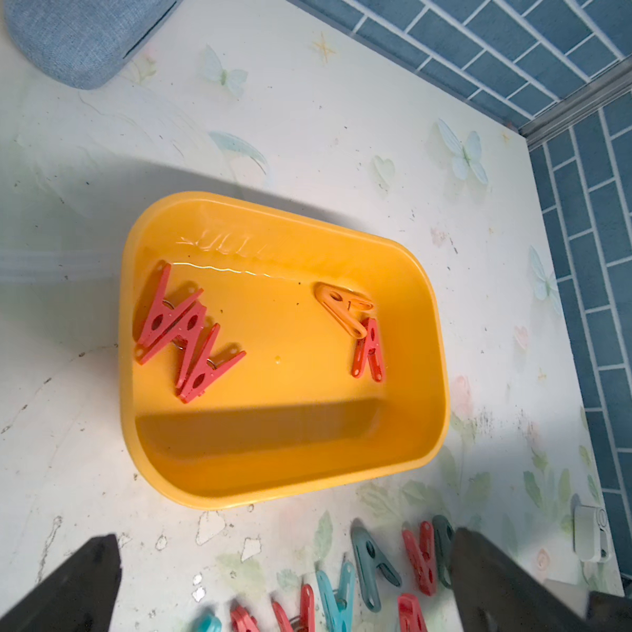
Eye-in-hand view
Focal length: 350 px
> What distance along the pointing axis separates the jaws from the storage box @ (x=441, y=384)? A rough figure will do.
18cm
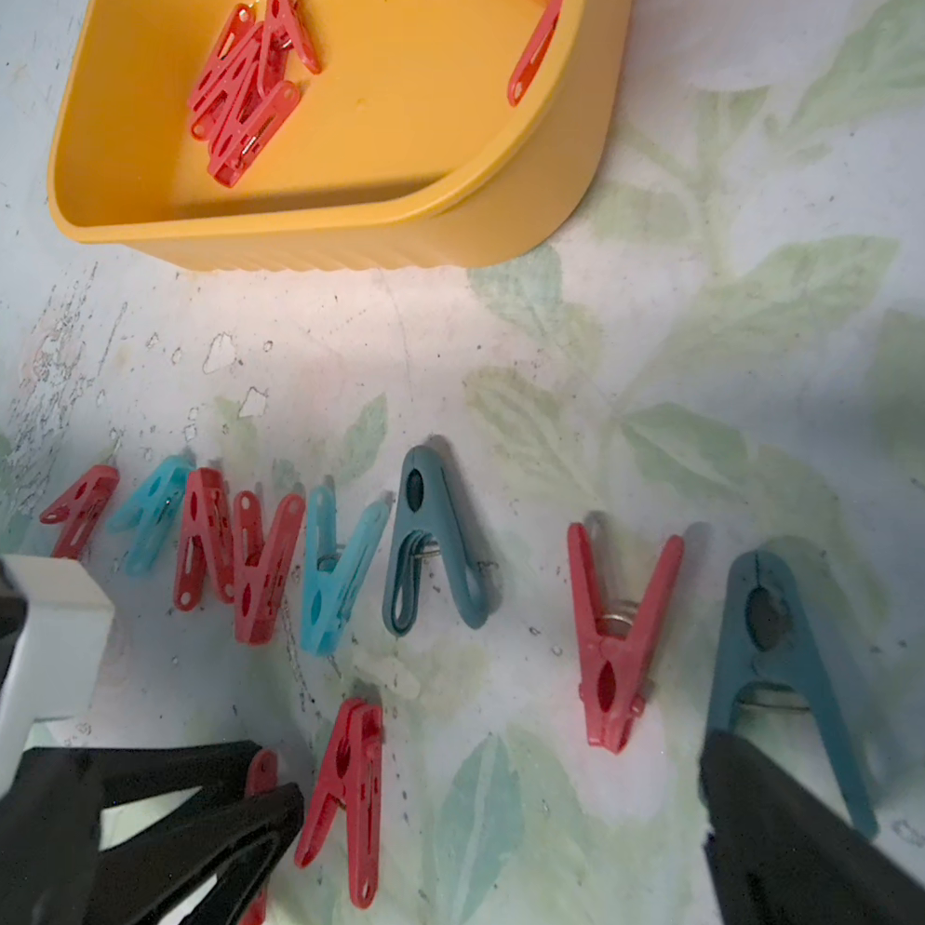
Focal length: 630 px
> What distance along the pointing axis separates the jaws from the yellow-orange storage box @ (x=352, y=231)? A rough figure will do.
12cm
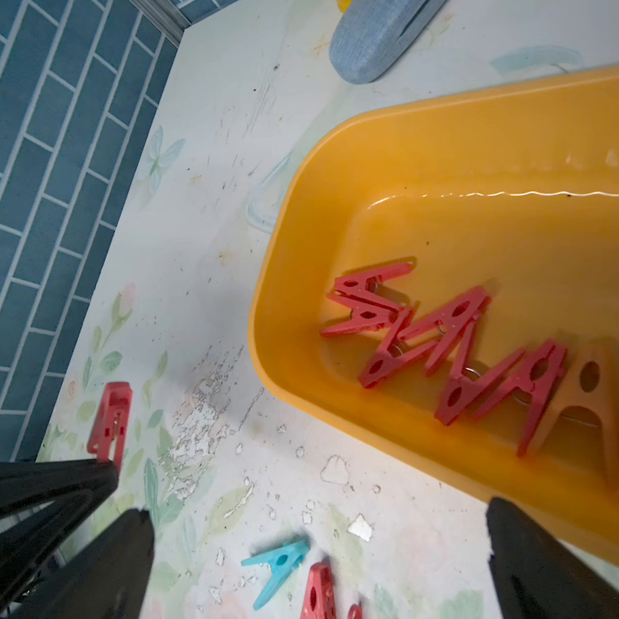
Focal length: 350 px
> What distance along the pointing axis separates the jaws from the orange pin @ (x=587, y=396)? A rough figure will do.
7cm
